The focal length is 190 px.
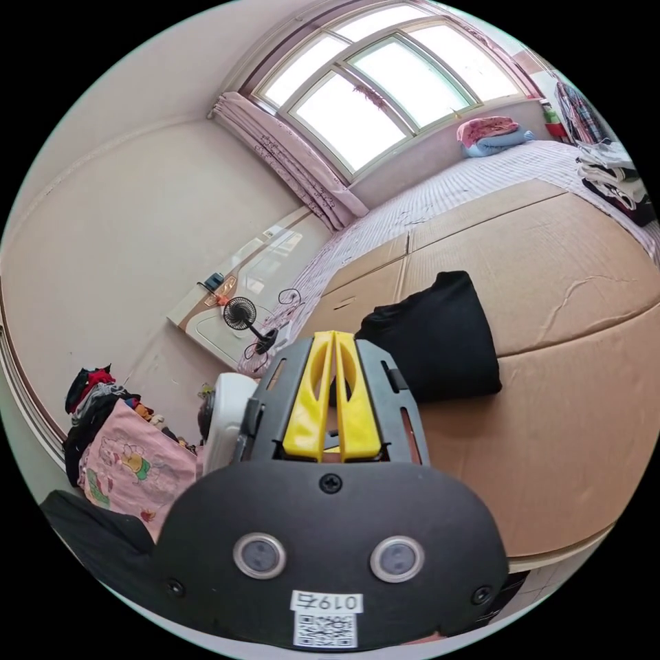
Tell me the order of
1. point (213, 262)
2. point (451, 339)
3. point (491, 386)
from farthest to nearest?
1. point (213, 262)
2. point (451, 339)
3. point (491, 386)

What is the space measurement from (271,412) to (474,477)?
23.9 centimetres

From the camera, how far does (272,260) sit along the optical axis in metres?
1.63

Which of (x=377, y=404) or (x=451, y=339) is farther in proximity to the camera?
(x=451, y=339)

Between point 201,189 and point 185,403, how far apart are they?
1910mm

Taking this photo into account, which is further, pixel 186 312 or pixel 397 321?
pixel 186 312

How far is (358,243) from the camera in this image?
134.0cm

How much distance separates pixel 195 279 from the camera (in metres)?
1.22

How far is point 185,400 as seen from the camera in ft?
3.40

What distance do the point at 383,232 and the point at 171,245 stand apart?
1609 mm

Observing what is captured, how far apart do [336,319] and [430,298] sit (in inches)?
15.33

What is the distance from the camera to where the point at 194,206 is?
1.25 m

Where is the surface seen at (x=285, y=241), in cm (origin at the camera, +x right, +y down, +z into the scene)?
(-47.8, -93.1, 179.0)

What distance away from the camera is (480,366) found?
0.627 feet

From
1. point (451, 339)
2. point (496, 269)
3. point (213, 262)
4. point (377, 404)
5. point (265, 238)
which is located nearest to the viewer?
point (377, 404)

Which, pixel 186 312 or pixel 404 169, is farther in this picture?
pixel 404 169

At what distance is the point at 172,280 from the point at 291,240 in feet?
3.92

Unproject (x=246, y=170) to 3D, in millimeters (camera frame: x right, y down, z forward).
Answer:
(-1034, -1951, 1668)

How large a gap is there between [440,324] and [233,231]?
1877 millimetres

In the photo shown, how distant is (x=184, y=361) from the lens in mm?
1086

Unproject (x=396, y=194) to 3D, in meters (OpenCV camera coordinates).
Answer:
(0.733, -1.610, 1.820)

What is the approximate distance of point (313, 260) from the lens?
6.097 feet

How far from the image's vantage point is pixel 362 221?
71.61 inches
